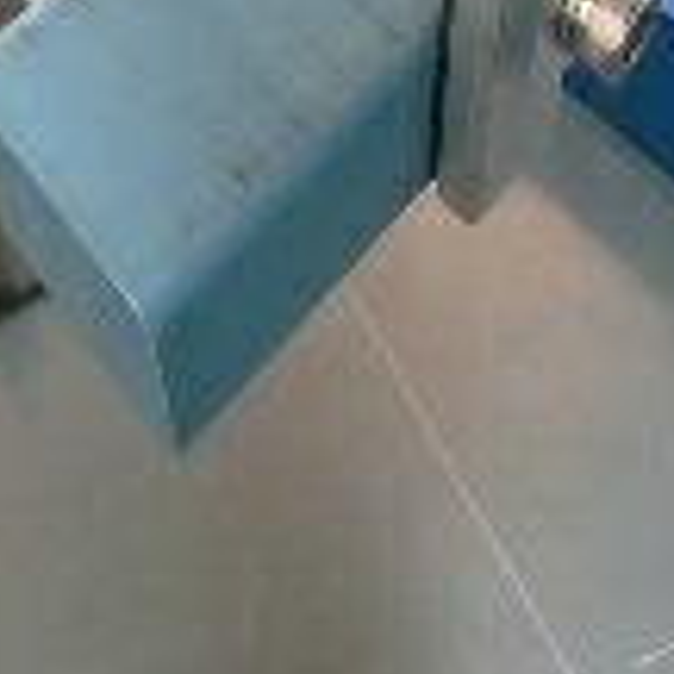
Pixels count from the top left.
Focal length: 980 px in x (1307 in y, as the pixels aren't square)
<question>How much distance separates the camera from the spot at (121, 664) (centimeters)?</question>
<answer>28.6</answer>
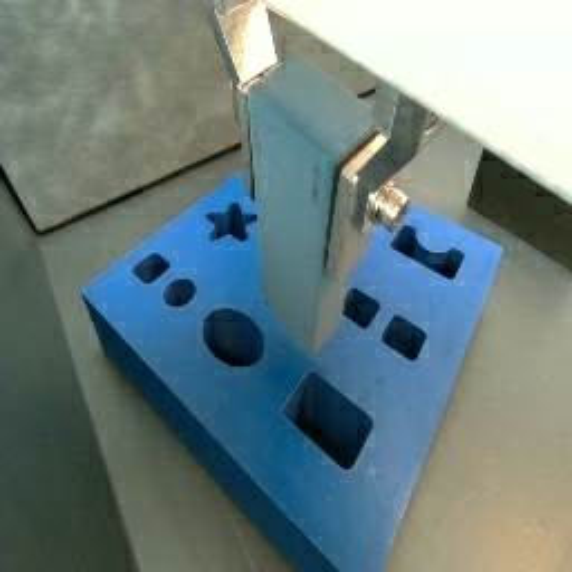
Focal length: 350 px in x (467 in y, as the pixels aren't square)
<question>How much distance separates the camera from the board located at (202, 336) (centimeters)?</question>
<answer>22.3</answer>
